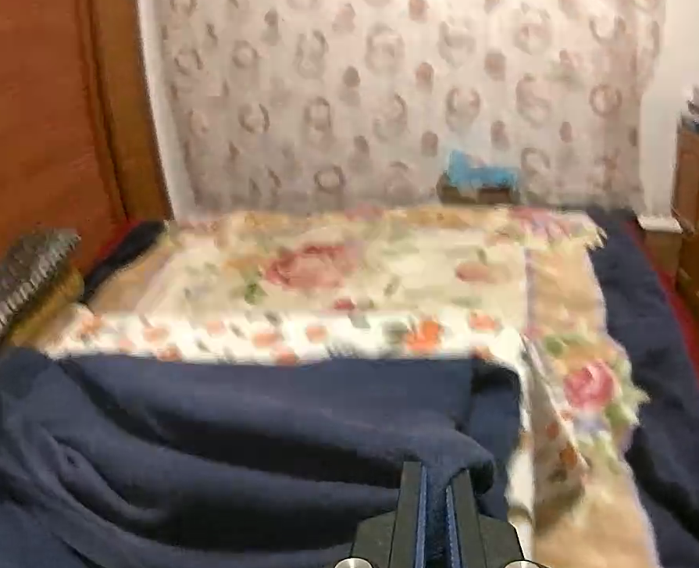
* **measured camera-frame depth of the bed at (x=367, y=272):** 117cm
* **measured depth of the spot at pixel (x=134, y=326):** 51cm
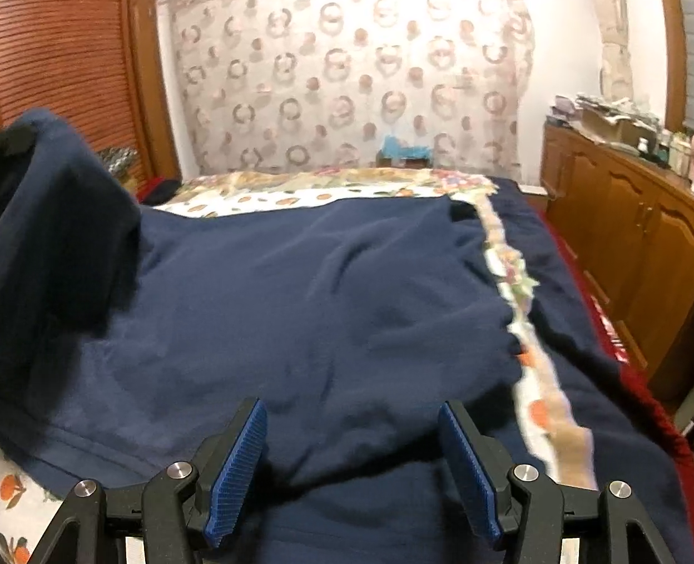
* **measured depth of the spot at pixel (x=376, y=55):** 172cm
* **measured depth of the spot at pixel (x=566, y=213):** 160cm
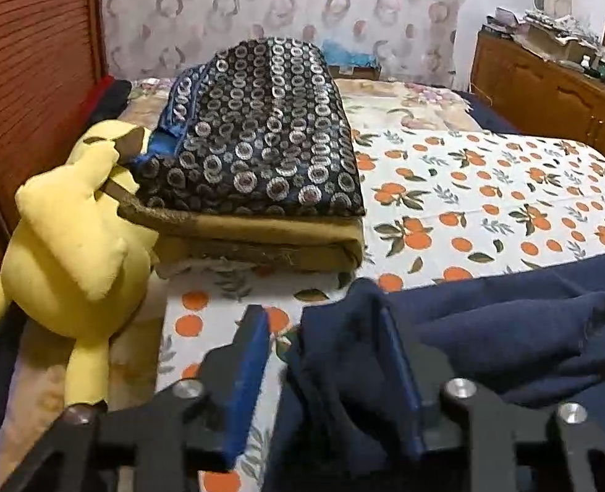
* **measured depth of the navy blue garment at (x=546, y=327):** 22cm
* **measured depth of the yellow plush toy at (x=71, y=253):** 39cm
